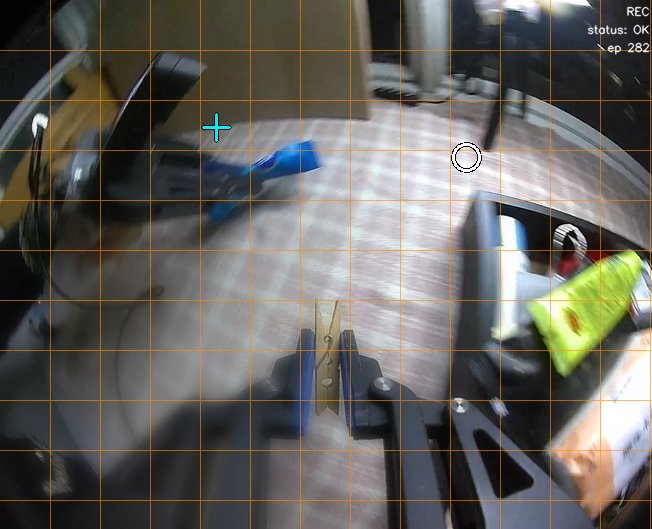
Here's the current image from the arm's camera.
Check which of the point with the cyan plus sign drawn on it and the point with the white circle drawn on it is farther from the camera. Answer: The point with the cyan plus sign drawn on it.
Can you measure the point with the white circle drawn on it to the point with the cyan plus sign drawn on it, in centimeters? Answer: Approximately 41.3 cm.
